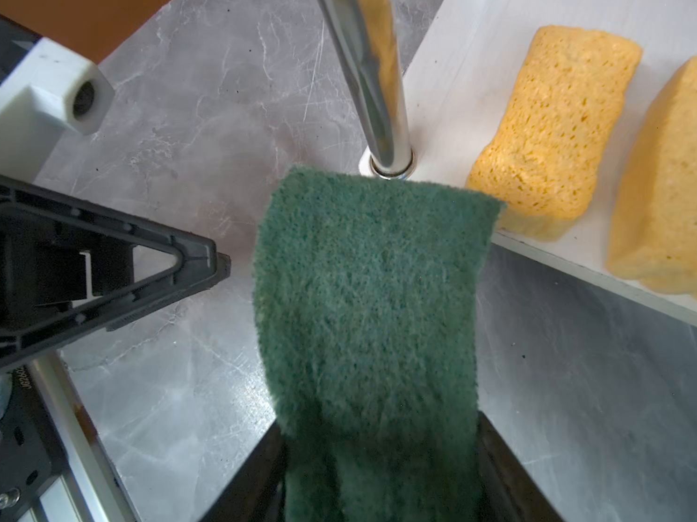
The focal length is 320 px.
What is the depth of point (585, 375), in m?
0.210
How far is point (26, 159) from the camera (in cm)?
15.5
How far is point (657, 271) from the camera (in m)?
0.140
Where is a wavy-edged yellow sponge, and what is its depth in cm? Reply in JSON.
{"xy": [535, 166], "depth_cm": 15.8}
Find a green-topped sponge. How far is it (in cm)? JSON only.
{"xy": [370, 253], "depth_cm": 8.9}
